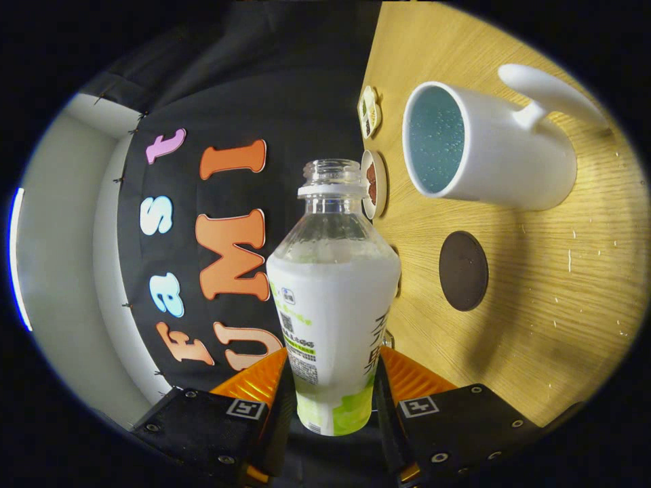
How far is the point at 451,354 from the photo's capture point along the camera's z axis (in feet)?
0.696

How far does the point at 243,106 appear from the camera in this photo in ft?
2.398

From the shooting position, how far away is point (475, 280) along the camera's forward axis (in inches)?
7.49

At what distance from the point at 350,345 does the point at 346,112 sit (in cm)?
88.4

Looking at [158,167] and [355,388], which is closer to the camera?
[355,388]

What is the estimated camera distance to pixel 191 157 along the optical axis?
0.742m

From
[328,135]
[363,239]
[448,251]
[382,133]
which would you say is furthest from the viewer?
[328,135]

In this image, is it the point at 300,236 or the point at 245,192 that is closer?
the point at 300,236

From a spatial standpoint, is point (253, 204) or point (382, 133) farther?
point (253, 204)

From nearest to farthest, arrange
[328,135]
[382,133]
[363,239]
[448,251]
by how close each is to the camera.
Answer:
[363,239], [448,251], [382,133], [328,135]

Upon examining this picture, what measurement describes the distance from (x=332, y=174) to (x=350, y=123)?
78.0cm

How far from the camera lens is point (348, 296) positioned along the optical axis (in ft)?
0.258

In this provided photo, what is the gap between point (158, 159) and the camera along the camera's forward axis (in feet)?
2.515

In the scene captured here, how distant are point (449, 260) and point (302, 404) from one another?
233 mm

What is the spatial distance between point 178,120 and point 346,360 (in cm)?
128.9

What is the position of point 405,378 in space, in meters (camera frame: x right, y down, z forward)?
(0.041, 0.079, 0.088)

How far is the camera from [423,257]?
1.044 feet

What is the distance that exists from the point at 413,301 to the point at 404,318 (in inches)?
2.34

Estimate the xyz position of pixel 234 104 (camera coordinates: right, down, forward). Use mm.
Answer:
(-411, -714, 734)

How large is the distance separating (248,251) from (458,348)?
0.662 metres

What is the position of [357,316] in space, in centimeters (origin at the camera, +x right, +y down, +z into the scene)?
(1.3, 3.3, 8.3)

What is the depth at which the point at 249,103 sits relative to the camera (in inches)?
28.69

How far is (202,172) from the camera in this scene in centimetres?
73.2
